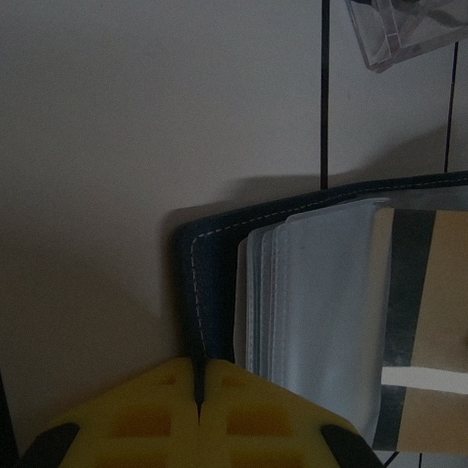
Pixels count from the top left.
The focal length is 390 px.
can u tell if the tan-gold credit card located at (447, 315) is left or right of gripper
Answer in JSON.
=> {"estimate": "right"}
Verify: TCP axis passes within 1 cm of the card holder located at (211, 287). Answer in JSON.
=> {"estimate": false}
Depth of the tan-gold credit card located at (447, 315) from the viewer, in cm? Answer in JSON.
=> {"estimate_cm": 12.4}
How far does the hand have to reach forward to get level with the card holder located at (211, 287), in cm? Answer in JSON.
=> {"estimate_cm": 0.7}
